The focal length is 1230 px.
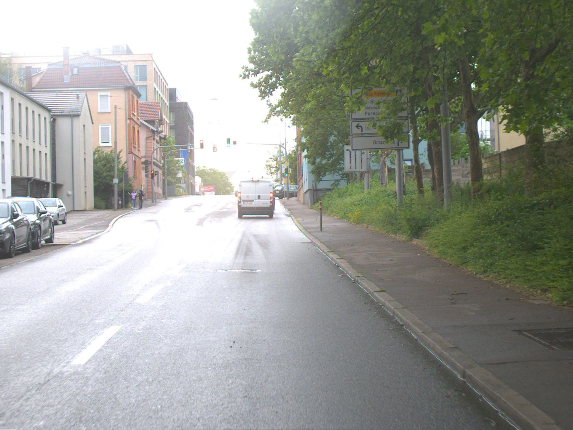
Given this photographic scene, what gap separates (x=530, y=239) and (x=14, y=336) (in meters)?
8.48

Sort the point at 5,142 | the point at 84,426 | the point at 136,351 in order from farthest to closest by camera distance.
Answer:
the point at 5,142
the point at 136,351
the point at 84,426

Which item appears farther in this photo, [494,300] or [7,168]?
[7,168]

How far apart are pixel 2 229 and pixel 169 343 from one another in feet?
46.6

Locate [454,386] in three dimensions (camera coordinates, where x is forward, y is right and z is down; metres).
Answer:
(9.84, 1.35, 1.36)

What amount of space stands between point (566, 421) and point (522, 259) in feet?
35.9

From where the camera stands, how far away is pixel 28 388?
31.3 ft

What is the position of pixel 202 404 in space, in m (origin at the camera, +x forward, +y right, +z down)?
(8.95, -0.62, 1.37)

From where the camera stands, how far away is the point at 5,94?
216 ft

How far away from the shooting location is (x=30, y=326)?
13793 mm

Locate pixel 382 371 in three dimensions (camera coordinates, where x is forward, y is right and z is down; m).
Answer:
(10.49, 0.82, 1.33)

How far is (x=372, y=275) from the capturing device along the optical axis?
21.3 meters

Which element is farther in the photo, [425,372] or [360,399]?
[425,372]

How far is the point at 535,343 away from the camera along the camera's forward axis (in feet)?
37.2

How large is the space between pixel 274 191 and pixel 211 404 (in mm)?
61019

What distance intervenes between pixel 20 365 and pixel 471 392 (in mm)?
3930

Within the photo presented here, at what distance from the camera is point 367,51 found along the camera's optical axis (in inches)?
994

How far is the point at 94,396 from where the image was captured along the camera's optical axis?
30.0 ft

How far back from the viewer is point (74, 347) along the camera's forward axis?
12170 millimetres

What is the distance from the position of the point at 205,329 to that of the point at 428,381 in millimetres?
4146

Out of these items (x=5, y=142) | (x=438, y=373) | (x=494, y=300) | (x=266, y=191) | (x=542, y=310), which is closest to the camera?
(x=438, y=373)

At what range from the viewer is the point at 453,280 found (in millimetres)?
19351

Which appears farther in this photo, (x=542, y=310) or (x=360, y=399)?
(x=542, y=310)
